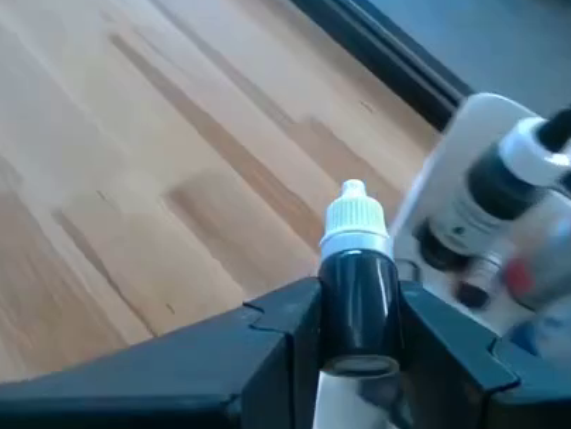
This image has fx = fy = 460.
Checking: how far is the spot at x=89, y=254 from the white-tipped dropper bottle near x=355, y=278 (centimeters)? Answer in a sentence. The real-world distance between the spot at x=89, y=254 and the white-tipped dropper bottle near x=355, y=278 is approximately 16.4cm.
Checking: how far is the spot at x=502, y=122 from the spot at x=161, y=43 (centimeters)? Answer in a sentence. The real-world distance between the spot at x=502, y=122 and the spot at x=161, y=43 is approximately 21.4cm.
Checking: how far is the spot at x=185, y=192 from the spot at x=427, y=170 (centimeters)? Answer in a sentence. The real-world distance between the spot at x=185, y=192 and the spot at x=427, y=170 is approximately 12.7cm.
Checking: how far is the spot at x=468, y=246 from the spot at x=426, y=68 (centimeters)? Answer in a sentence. The real-world distance between the spot at x=468, y=246 and the spot at x=426, y=68 is approximately 15.6cm.
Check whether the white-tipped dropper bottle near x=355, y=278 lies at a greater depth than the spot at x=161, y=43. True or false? False
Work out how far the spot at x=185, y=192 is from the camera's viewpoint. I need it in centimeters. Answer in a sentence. In this image, the depth of the spot at x=185, y=192 is roughly 24.9cm.
